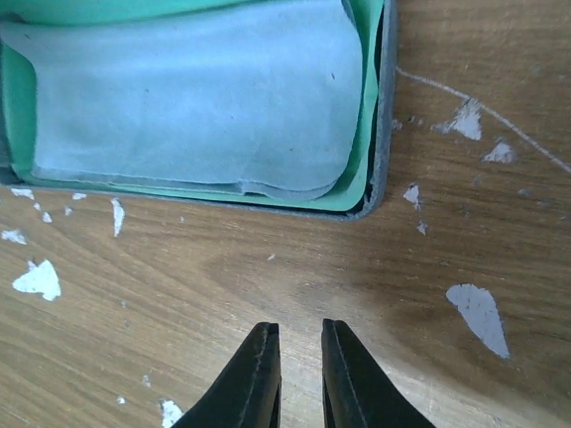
By my estimate, the spot at (497, 305) is 4 inches from the camera.
Measured from the camera, the light blue cloth near (188, 99) is 5 inches away.
The spot at (170, 252) lies at roughly 6 inches from the camera.
The camera is separated from the spot at (556, 311) by 4 inches.
The direct distance between the light blue cloth near (188, 99) and the spot at (443, 79) works out to 3 inches.
The estimated depth of the spot at (31, 353) from the camera is 7 inches.
From where the picture was taken, the spot at (91, 73) is about 6 inches away.
The distance between the camera and the spot at (228, 90) comes out to 5 inches.
